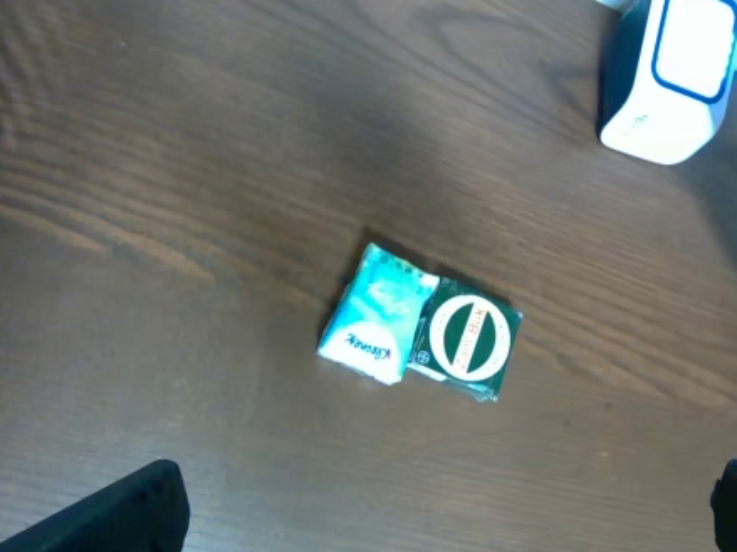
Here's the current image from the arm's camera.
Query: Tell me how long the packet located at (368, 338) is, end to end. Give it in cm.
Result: 7.3 cm
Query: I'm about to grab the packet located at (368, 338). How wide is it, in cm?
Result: 4.8 cm
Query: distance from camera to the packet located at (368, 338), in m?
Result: 0.327 m
